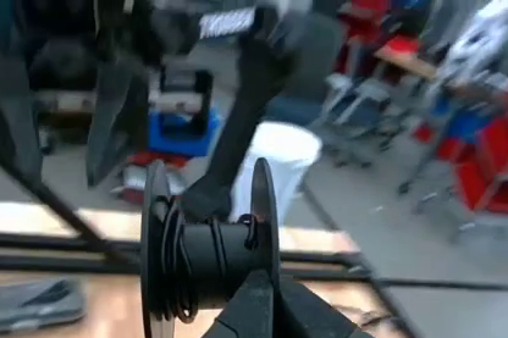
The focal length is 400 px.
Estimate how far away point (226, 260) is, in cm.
12.5
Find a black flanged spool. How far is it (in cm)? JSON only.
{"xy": [200, 255], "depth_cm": 12.5}
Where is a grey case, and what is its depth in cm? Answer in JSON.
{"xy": [10, 316], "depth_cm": 50.5}
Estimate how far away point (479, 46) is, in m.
2.933
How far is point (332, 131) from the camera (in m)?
4.016
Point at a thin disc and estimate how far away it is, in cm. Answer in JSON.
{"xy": [159, 327], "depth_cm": 11.8}
